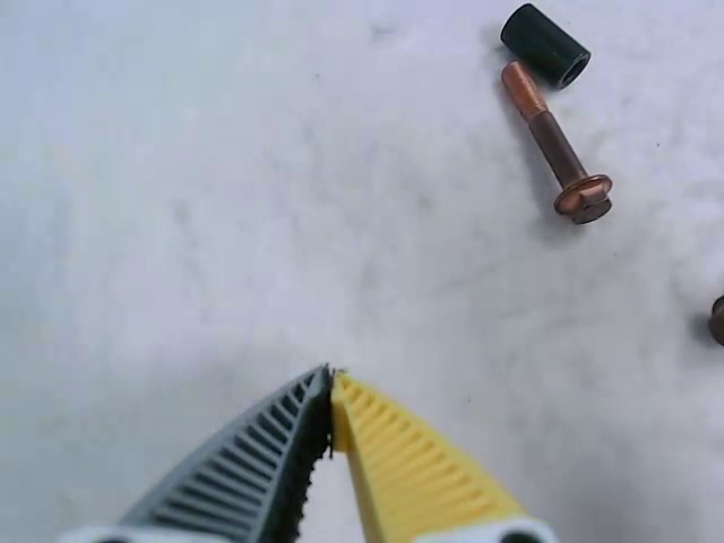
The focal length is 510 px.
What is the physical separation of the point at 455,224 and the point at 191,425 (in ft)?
0.351

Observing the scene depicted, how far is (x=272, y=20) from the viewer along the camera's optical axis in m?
0.213

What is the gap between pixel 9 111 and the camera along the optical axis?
0.657ft

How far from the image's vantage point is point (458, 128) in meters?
0.191

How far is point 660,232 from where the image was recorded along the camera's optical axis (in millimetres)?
174

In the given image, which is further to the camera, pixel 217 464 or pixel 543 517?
pixel 543 517

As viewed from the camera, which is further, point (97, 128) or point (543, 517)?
point (97, 128)

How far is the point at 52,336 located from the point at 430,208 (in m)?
0.133

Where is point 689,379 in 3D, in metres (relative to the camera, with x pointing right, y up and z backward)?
(0.099, -0.032, -0.156)

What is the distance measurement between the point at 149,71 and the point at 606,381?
20.3 cm

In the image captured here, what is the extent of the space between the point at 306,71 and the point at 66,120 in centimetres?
9.5

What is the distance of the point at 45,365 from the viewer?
164 millimetres

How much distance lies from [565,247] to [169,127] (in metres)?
0.152

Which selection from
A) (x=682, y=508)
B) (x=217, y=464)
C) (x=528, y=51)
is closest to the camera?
(x=217, y=464)

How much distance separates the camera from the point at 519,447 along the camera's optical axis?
0.150m

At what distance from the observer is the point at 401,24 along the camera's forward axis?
0.210m

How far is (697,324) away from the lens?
16.3 centimetres

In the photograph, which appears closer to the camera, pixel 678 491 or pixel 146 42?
pixel 678 491

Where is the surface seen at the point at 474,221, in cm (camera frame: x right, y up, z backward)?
(3.8, 1.8, -17.7)

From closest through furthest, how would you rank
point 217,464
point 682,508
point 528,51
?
1. point 217,464
2. point 682,508
3. point 528,51

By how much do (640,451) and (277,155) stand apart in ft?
0.502

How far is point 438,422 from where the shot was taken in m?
0.154

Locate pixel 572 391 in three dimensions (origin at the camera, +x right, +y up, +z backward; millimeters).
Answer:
(63, -36, -156)
